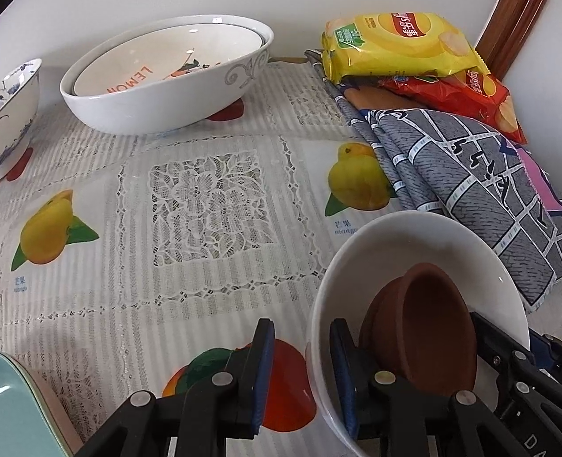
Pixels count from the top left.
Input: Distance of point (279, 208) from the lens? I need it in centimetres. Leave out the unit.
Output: 18.3
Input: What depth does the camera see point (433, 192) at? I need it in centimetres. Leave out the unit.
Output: 16.7
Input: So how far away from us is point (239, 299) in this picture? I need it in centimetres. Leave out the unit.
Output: 14.8
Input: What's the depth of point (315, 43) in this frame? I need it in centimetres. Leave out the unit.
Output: 32.3
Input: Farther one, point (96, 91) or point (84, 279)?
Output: point (96, 91)
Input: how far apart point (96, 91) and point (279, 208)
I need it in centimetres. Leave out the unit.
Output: 22.1
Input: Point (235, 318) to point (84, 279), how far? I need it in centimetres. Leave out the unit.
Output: 10.6
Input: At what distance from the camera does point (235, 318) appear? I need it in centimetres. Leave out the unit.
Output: 14.2
